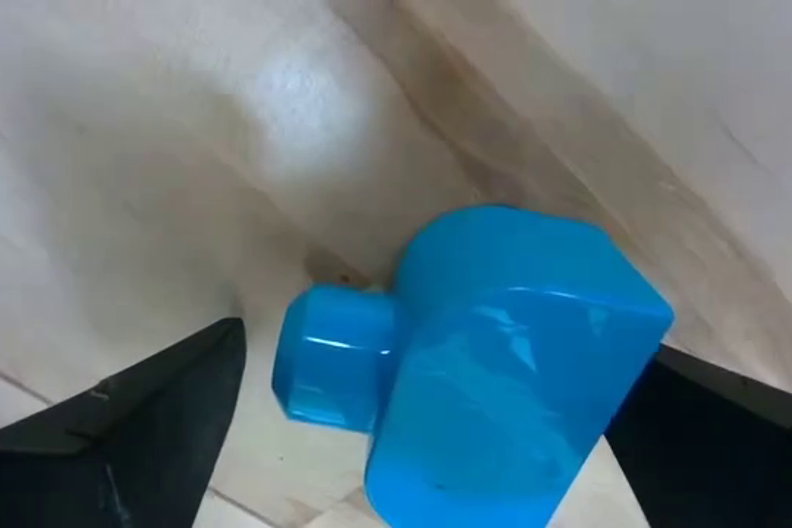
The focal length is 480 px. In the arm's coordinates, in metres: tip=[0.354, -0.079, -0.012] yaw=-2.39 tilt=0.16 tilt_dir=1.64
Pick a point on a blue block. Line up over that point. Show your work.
Blue block: at (477, 365)
Spot straight below the gripper: (422, 341)
Offset right in the image ≈ 0.008 m
Offset up in the image ≈ 0.019 m, after correcting for the viewing angle (in raw pixels, the point is below the landing spot)
Image right, in the arm's axes = (cos(yaw), sin(yaw)) = (cos(-2.39), sin(-2.39)) = (-0.731, -0.683)
Image up, in the arm's axes = (-sin(yaw), cos(yaw)) = (0.683, -0.731)
Move = offset right × image right + offset up × image up = 0.008 × (-0.731, -0.683) + 0.019 × (0.683, -0.731) = (0.007, -0.019) m
New position = tip + move = (0.354, -0.079) + (0.007, -0.019) = (0.361, -0.098) m
Length of the move = √(0.007² + (-0.019)²) = 0.02025 m
Lined up before the move (within 0.02 m)? 0.02025 ≥ 0.02, so no
